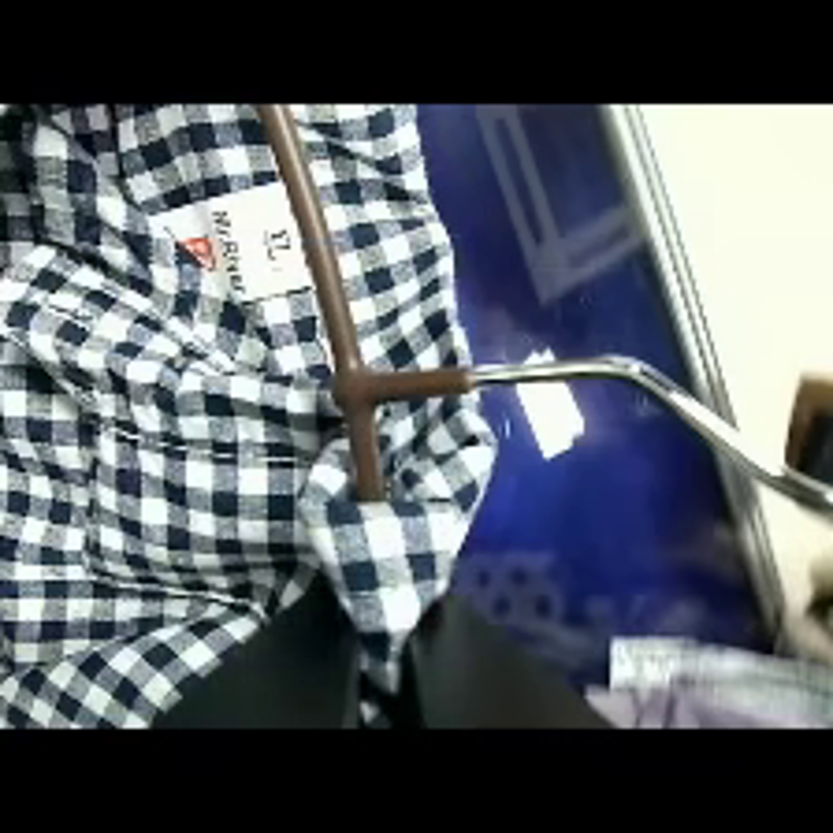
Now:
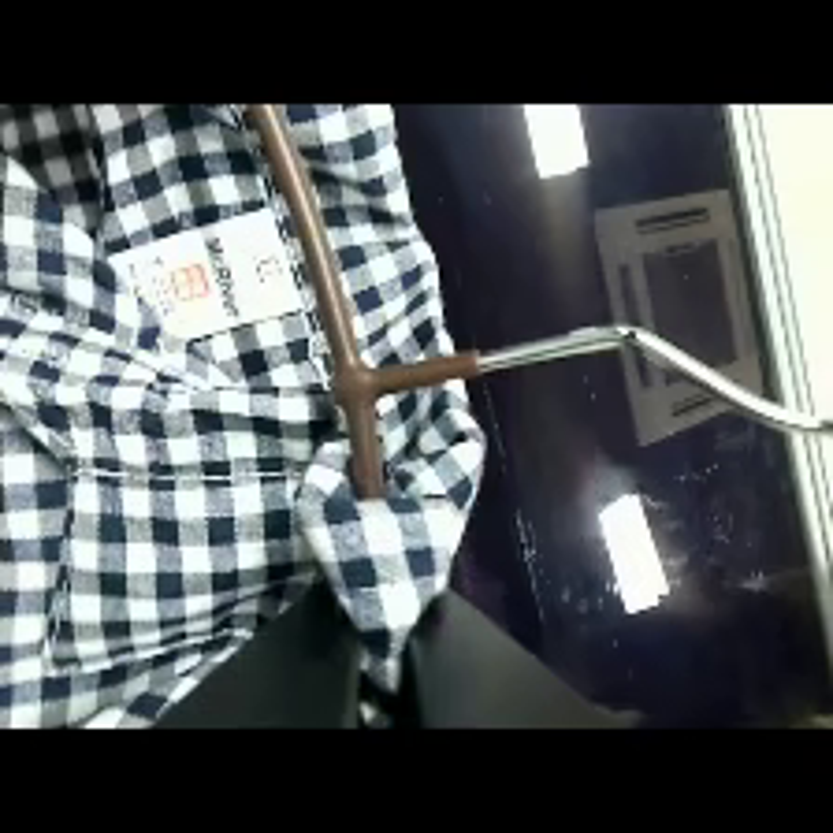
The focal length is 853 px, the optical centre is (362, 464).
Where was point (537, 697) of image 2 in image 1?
on the gripper
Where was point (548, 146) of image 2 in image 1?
out of view
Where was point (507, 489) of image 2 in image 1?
hidden
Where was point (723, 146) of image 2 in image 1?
out of view
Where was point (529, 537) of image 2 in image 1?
hidden
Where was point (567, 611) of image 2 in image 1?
hidden
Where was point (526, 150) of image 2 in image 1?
out of view
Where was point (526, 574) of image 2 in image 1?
hidden
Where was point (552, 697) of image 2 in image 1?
on the gripper
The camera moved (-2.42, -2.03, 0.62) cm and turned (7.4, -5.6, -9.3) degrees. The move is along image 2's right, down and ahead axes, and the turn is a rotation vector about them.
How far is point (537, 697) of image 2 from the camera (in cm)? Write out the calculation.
Same point in image 1: it moves with the camera, so can't triangulate
Estimated depth ≈ 14.5 cm
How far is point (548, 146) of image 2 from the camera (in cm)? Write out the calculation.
Same point in image 1: out of view, so can't triangulate
Estimated depth ≈ 59.4 cm
